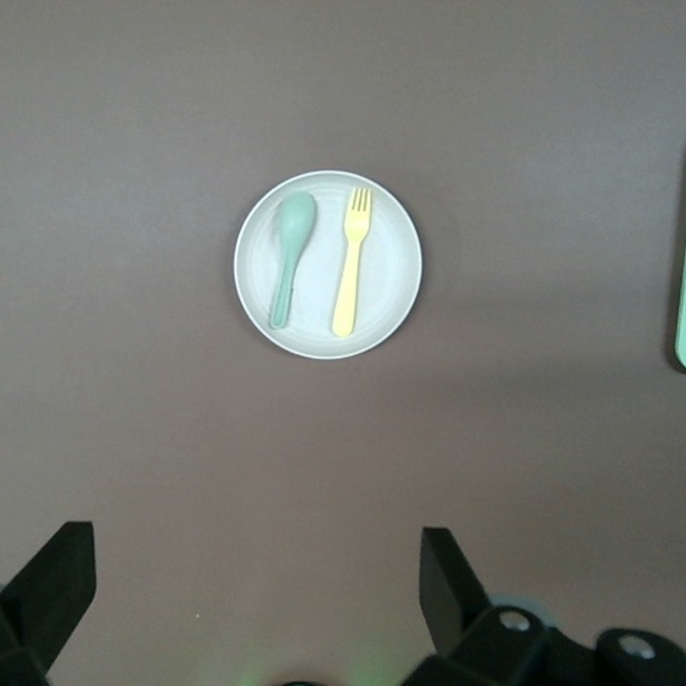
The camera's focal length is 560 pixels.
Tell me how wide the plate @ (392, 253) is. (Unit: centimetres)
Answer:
about 20.3 cm
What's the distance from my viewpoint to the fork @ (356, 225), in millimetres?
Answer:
about 596 mm
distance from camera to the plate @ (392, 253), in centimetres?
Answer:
about 60.3 cm
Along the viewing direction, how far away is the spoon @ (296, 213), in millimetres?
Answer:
about 595 mm
